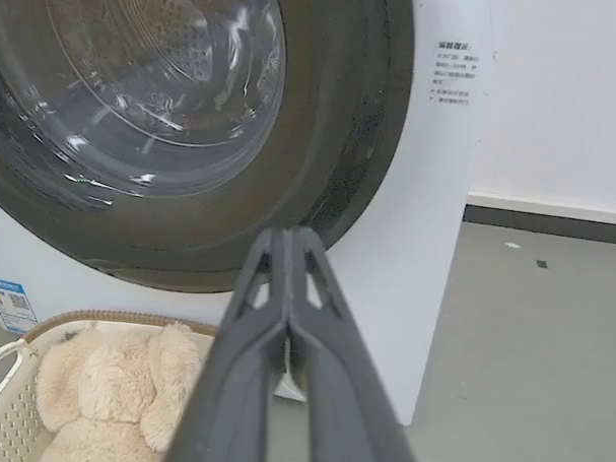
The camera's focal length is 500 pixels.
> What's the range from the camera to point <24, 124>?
~19 inches.
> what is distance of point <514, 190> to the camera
~38 inches.
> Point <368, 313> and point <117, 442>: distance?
~11 inches.
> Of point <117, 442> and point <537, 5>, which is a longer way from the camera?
Point <537, 5>.
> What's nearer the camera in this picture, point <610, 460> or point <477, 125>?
Point <477, 125>.
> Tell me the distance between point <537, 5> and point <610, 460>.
~25 inches.
